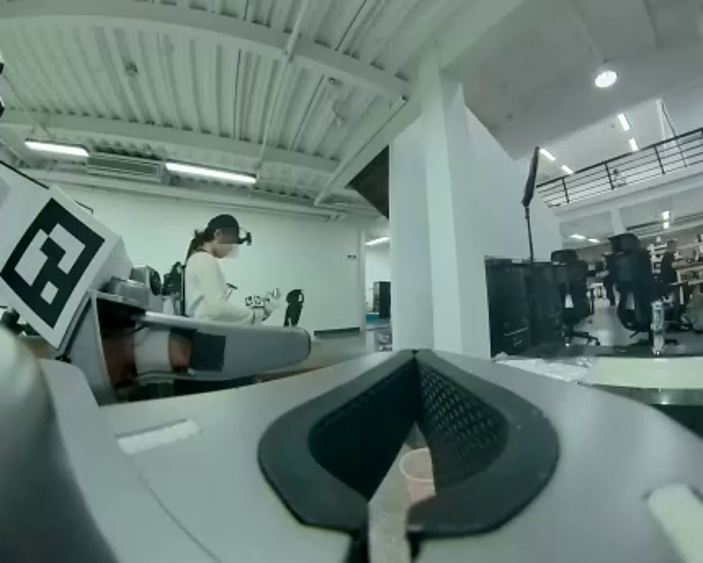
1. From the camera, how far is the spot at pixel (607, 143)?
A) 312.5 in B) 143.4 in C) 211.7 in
B)
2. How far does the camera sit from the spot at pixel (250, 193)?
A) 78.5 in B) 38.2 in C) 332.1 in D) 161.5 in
D)
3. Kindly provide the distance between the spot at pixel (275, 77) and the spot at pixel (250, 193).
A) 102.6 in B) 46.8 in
A)
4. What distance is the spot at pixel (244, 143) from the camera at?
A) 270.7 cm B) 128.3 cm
A)
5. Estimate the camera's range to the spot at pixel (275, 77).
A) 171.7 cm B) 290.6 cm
A)
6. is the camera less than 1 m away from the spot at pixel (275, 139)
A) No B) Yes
A)
